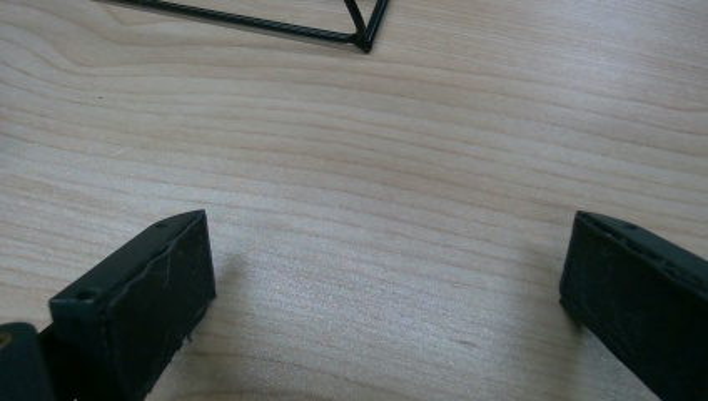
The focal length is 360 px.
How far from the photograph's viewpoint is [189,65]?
0.133 m

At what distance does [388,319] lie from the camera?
0.093 metres

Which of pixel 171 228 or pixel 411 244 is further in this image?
pixel 411 244

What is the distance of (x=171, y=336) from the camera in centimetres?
6.7

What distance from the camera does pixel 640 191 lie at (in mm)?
108

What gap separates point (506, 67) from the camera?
0.131m

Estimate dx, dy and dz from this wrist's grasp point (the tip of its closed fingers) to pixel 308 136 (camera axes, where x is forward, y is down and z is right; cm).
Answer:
(0.6, -2.7, -2.4)

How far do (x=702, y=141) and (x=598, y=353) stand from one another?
0.081 metres

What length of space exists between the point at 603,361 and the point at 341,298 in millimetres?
66

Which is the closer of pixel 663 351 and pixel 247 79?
pixel 663 351

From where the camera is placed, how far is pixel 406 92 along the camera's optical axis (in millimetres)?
126

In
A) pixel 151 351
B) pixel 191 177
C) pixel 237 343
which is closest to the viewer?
pixel 151 351

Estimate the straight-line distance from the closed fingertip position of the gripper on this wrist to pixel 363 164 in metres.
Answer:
0.019

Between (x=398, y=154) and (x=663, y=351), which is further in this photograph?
(x=398, y=154)

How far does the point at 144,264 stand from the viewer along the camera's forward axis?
6.1 centimetres

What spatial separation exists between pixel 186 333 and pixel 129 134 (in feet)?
0.260

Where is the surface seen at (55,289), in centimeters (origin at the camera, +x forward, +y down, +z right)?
(9.7, 2.4, -8.0)

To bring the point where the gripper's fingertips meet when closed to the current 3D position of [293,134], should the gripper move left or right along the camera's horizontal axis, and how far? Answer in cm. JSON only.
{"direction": "left", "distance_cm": 2.9}

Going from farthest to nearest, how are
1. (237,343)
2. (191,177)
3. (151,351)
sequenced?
(191,177) → (237,343) → (151,351)

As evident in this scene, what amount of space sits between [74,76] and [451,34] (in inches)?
5.57

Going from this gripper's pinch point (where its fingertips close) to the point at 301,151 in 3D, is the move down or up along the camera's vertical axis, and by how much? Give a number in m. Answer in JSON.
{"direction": "up", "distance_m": 0.022}

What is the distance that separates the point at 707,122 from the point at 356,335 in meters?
0.134

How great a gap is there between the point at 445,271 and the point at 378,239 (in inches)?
0.79

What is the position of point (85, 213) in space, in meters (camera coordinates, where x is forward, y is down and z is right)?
(0.107, 0.004, -0.080)

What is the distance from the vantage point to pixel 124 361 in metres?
0.056

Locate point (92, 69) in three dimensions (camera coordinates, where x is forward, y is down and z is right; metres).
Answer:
(0.133, -0.048, -0.096)

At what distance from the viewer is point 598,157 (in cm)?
11.4
